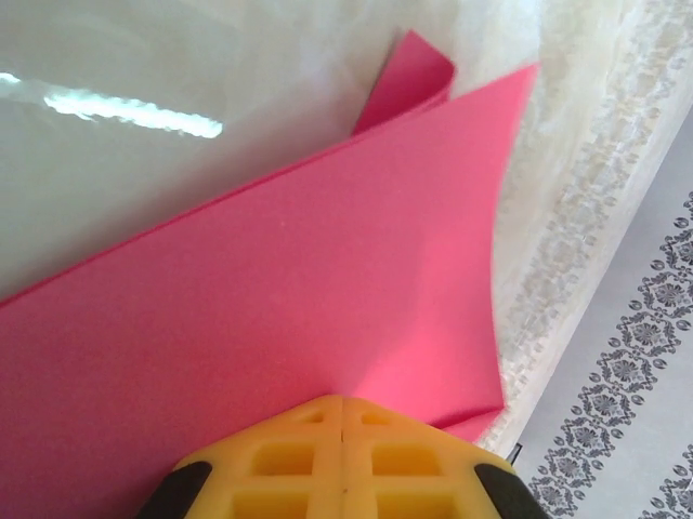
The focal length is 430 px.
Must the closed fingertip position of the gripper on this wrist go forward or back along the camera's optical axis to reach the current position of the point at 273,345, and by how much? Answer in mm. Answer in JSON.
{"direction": "back", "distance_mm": 21}

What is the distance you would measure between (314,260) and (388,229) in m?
0.019

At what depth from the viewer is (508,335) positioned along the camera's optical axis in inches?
9.19

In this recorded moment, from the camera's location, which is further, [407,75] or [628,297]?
[628,297]

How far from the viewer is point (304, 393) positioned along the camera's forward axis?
84mm

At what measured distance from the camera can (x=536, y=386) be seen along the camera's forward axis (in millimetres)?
470

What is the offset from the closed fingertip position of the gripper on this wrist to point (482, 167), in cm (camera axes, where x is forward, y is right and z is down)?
(0.7, 3.3, -5.7)

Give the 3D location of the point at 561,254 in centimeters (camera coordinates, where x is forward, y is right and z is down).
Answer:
(24.9, 13.1, -0.5)

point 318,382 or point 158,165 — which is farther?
point 318,382

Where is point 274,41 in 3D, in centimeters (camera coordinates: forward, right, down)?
(5.2, -0.8, -2.7)

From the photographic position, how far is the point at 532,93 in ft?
0.386

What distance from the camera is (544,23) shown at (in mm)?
105

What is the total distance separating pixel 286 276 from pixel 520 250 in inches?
5.40

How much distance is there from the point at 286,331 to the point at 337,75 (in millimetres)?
42

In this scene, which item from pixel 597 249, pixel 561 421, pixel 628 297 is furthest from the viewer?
pixel 561 421

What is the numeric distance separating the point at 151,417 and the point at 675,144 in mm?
672

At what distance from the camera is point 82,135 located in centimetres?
4.1

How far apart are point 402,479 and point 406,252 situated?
4.6 cm

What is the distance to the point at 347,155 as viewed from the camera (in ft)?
0.226

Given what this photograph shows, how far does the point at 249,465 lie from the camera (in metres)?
0.067

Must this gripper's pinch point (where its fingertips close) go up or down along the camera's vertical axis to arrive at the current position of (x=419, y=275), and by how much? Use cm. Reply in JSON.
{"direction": "up", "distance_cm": 3.1}

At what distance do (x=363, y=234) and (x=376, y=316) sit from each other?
21 millimetres

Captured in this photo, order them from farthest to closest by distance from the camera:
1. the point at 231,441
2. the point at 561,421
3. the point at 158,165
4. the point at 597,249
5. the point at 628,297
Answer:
the point at 561,421, the point at 628,297, the point at 597,249, the point at 231,441, the point at 158,165

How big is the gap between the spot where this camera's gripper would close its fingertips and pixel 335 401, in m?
0.010

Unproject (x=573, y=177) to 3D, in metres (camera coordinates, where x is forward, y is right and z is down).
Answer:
(0.193, 0.107, -0.039)

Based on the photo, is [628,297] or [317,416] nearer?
[317,416]

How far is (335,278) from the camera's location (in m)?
0.078
